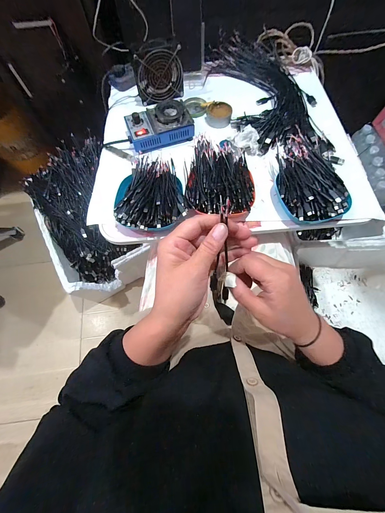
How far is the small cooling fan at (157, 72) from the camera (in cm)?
57.4
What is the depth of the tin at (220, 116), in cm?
58.4
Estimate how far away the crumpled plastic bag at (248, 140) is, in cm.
53.5
